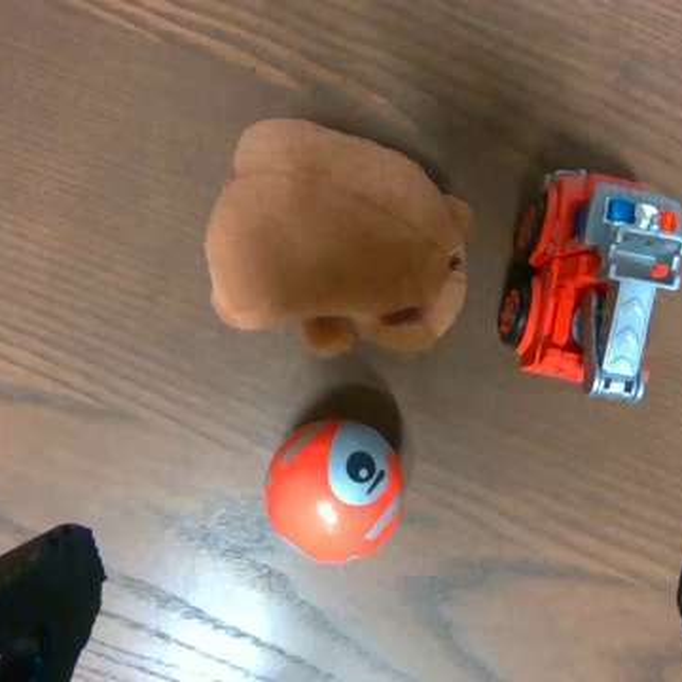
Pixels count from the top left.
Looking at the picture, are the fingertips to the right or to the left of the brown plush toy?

right

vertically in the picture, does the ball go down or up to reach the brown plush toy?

up

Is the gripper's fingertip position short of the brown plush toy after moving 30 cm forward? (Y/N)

N

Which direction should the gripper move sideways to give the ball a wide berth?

right

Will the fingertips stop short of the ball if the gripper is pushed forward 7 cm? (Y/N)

Y

